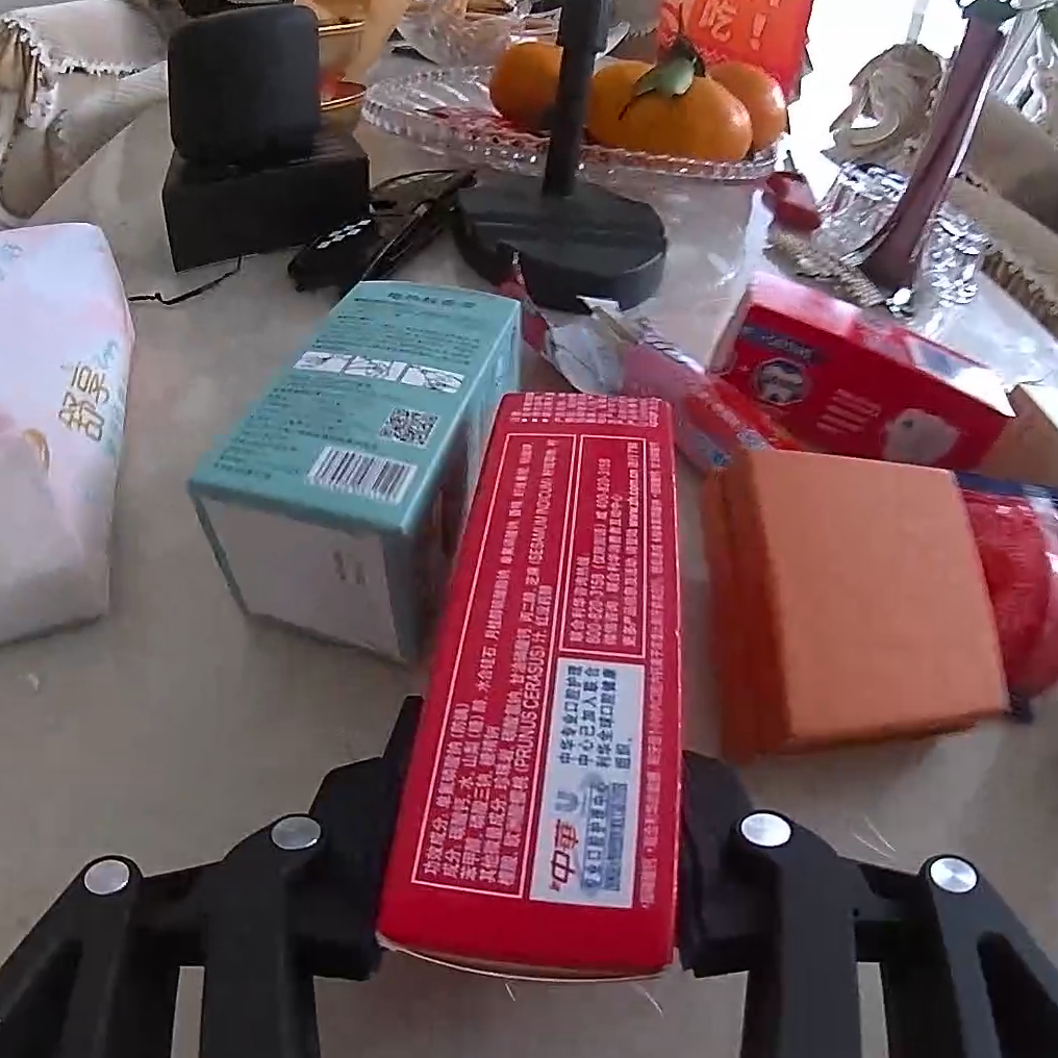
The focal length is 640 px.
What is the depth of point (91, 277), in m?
0.154
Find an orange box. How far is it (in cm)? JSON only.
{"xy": [853, 604], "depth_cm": 12.0}
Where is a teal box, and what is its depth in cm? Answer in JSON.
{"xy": [363, 446], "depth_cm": 11.2}
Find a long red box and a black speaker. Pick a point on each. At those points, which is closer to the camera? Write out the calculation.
Long red box: pixel (559, 654), depth ~ 8.5 cm
Black speaker: pixel (248, 125), depth ~ 21.4 cm
Comparison: 8.5 < 21.4
Closer: long red box
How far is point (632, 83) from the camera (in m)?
0.292
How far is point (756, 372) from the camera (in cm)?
19.5
